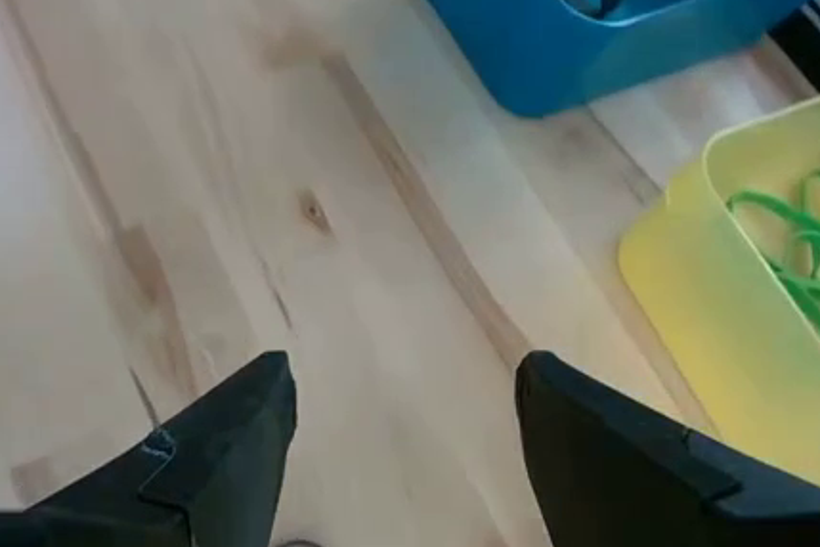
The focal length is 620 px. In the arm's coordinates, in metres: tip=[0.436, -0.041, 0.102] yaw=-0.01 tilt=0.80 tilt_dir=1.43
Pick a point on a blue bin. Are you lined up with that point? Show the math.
Blue bin: pixel (710, 14)
Going straight down, the gripper lands at: (344, 466)
Gap right in the image ≈ 0.138 m
Gap up in the image ≈ 0.170 m
Image right, in the arm's axes = (cos(yaw), sin(yaw)) = (cos(-0.01), sin(-0.01)) = (1.000, -0.010)
Image up, in the arm's axes = (-sin(yaw), cos(yaw)) = (0.010, 1.000)
Move = gap right · image right + gap up · image up = 0.138 · (1.000, -0.010) + 0.170 · (0.010, 1.000) = (0.140, 0.169) m
Target = tip + move = (0.436, -0.041) + (0.140, 0.169) = (0.576, 0.128) m
Length of the move = √(0.140² + 0.169²) = 0.219 m
Lined up (within 0.02 m)? 0.219 ≥ 0.02, so no
